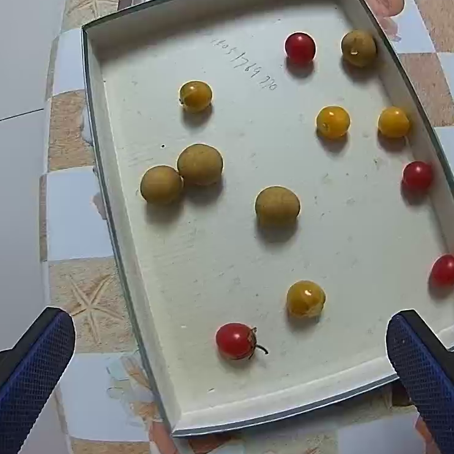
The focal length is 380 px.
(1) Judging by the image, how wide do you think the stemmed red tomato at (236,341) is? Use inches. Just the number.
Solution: 0.9
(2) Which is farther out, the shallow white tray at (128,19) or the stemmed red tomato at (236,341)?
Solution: shallow white tray
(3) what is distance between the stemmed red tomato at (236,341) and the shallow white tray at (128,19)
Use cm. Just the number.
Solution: 23.8
